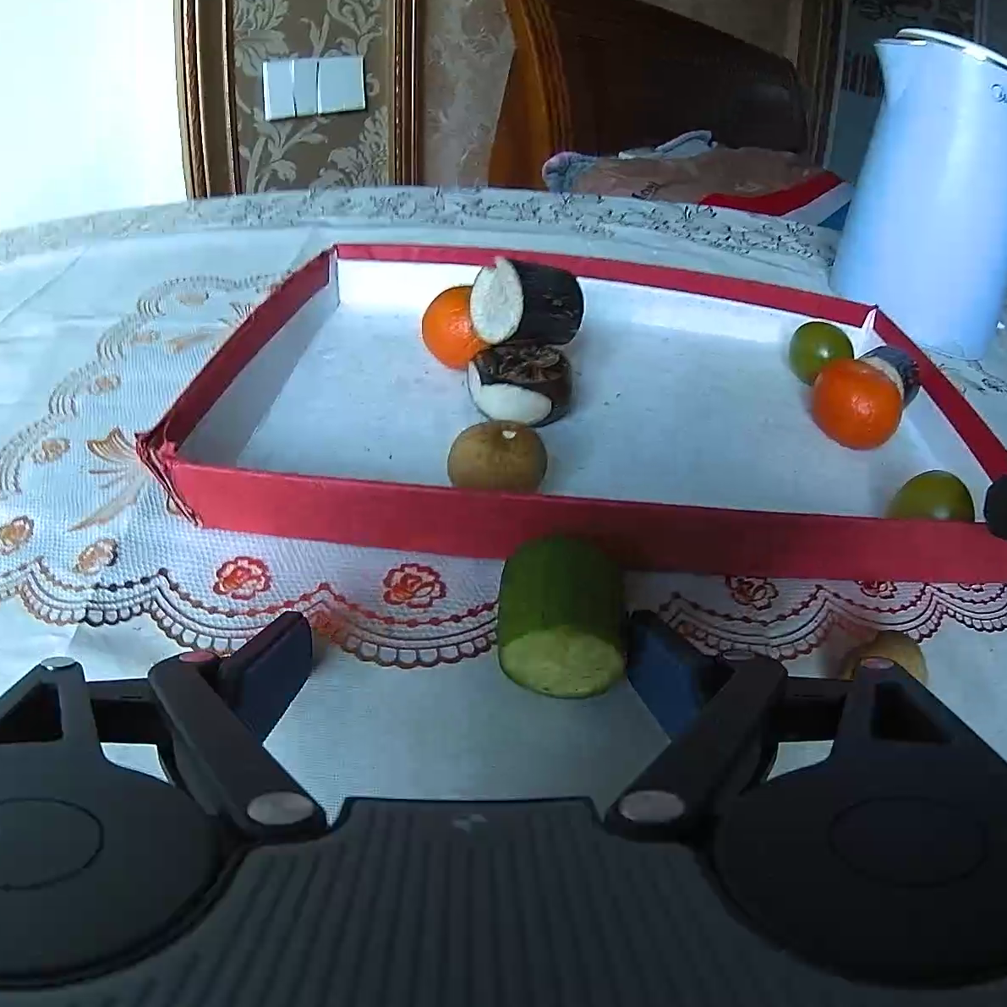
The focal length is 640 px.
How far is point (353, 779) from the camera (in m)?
0.133
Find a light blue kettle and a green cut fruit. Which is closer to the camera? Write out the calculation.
Light blue kettle: at (937, 238), depth: about 32.8 cm
Green cut fruit: at (560, 593), depth: about 14.2 cm
Compare the depths: 14.2 < 32.8
Closer to the camera: green cut fruit
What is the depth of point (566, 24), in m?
1.026
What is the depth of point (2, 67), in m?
0.516
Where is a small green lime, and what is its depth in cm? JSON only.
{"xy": [819, 341], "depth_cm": 27.2}
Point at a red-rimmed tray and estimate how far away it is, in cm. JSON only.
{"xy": [321, 421], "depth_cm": 24.7}
